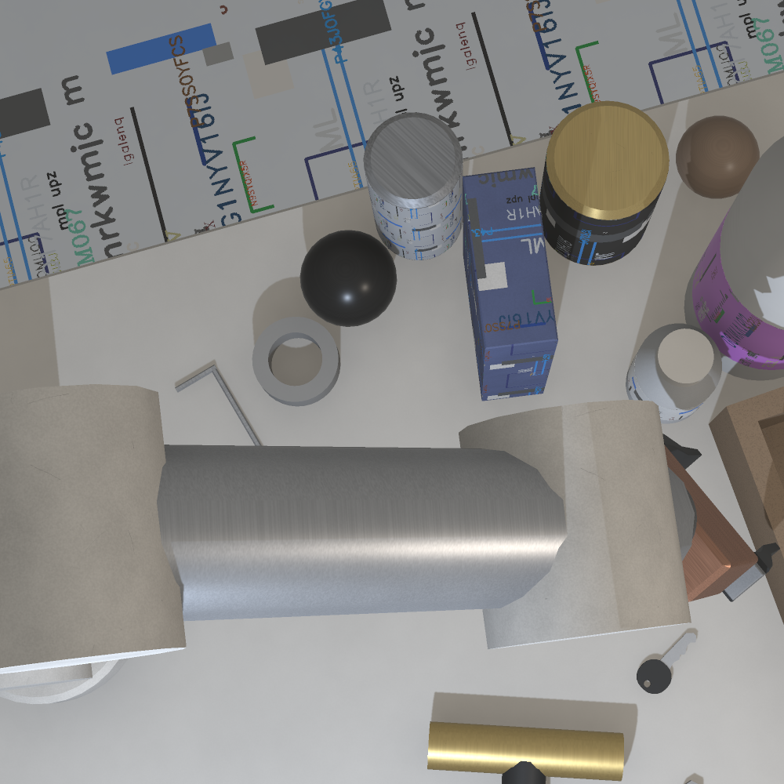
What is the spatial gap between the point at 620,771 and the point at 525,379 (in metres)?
0.226

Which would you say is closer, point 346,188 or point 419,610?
point 419,610

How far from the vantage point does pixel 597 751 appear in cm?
102.7

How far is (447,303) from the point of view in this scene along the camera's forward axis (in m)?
1.095

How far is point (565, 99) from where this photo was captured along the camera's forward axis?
5.806 feet

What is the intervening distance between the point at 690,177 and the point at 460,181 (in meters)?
0.159

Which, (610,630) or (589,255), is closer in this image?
(610,630)

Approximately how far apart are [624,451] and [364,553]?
12.2cm

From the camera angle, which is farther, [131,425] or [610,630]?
[610,630]

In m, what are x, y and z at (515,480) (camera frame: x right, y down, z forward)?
(0.048, 0.035, 0.717)

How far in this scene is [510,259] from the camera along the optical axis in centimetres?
91.3

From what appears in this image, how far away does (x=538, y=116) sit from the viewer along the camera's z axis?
5.802 ft

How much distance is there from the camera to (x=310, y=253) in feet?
3.472

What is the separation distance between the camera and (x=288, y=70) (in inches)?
70.29

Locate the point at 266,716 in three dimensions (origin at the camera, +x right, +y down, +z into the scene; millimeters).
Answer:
(-73, 189, 1064)

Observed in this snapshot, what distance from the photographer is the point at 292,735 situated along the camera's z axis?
1.061 meters

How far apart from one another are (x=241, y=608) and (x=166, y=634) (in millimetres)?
46

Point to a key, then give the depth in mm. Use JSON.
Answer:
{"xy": [662, 666], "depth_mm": 1055}
